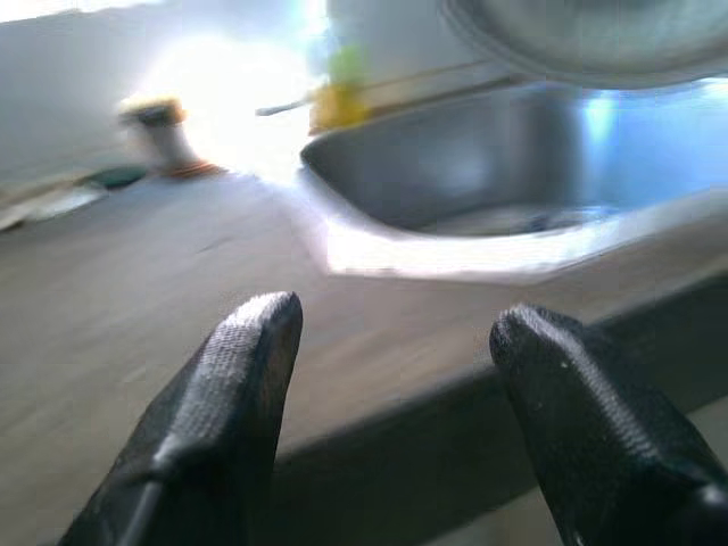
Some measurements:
1. Depth estimate for point (258, 133), please. Report lengths in centimetres. Roughly is fine.
52 cm
2. Let me know the depth of point (545, 364). Report lengths in centimetres. Roughly is fine.
8 cm
3. Report the depth value at point (585, 506). Report lengths in centimetres. Roughly is fine.
7 cm
4. Point (617, 237) vs point (328, 460): is the first one nearer the camera? Yes or no?
no
5. Estimate depth: point (221, 198). Report lengths in centimetres. Roughly is fine.
33 cm
